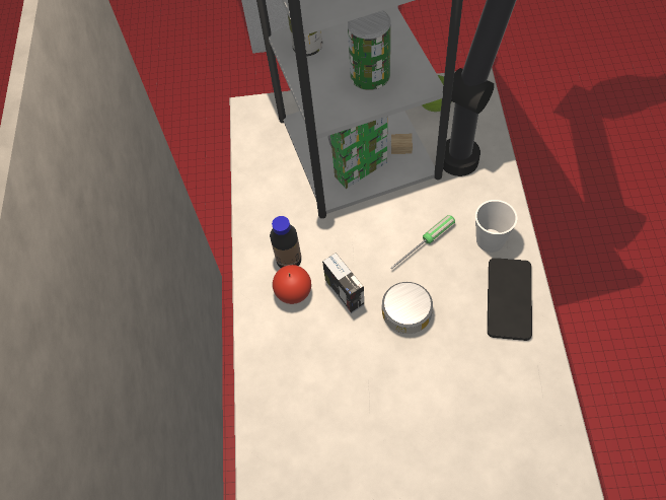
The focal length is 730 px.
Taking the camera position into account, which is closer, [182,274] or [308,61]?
[308,61]

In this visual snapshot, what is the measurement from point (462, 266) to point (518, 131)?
4.145ft

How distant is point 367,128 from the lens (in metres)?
1.279

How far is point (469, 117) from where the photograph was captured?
126.9 centimetres

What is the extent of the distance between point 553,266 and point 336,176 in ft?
3.385

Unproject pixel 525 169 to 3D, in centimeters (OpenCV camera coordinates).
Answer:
(61.0, -25.4, 235.6)

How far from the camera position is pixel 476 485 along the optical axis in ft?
3.664

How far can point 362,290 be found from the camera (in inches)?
48.12

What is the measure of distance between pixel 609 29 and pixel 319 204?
1.778m

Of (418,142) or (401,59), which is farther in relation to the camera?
(418,142)

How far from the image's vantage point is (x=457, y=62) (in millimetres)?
2600

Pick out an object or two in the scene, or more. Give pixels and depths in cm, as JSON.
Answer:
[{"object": "screwdriver", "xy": [433, 233], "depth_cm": 131.6}, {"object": "bottle", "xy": [285, 242], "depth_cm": 124.0}, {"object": "can", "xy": [407, 307], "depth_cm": 123.0}, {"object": "box", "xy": [344, 283], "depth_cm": 121.7}]

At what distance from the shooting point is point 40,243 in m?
0.891

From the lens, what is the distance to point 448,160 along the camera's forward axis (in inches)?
54.10

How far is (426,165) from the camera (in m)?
1.401

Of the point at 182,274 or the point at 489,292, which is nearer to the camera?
the point at 489,292

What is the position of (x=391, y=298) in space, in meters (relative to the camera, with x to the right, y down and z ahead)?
(0.099, 0.082, 1.240)

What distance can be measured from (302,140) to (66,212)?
1.893ft
